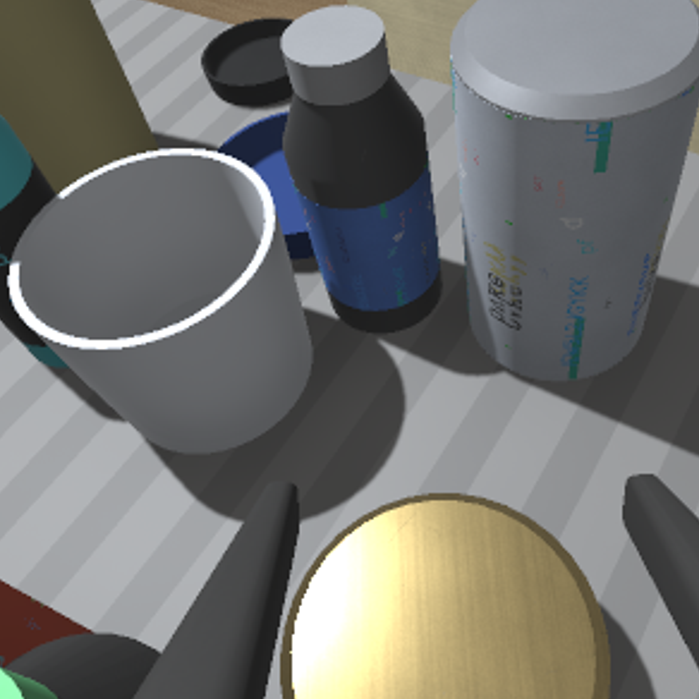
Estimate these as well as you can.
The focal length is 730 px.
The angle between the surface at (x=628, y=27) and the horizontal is 0 degrees.
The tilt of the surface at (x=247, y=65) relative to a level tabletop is 0 degrees.
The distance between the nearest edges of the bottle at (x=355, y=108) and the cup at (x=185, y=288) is 0.9 centimeters.
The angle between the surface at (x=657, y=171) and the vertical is 0 degrees.
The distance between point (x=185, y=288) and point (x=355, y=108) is 12.3 centimeters.
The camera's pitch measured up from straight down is 36 degrees.
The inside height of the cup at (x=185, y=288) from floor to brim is 6.9 centimeters.
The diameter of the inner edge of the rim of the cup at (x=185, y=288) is 7.8 centimeters.
